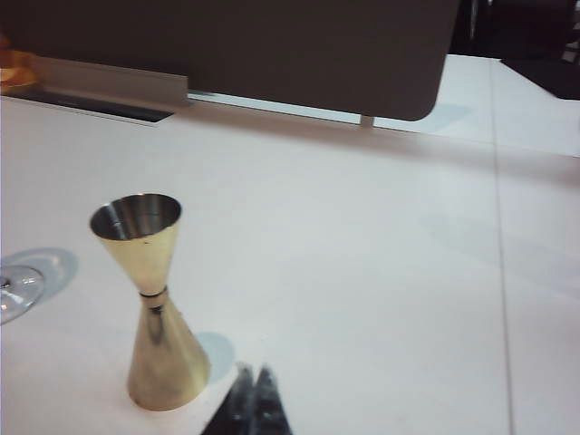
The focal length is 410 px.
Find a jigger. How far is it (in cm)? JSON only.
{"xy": [136, 226], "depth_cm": 22.2}
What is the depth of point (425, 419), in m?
0.250
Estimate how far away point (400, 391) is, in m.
0.266
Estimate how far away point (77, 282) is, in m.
0.344
